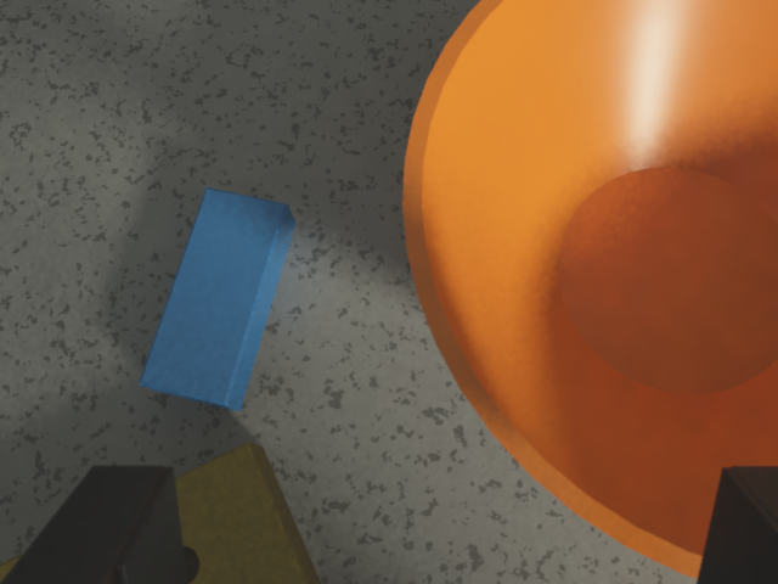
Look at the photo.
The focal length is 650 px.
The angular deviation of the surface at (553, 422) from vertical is 36°.
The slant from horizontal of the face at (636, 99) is 50°.
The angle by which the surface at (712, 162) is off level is 47°.
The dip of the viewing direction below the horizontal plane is 73°.
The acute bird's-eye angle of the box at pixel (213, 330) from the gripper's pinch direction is 77°.
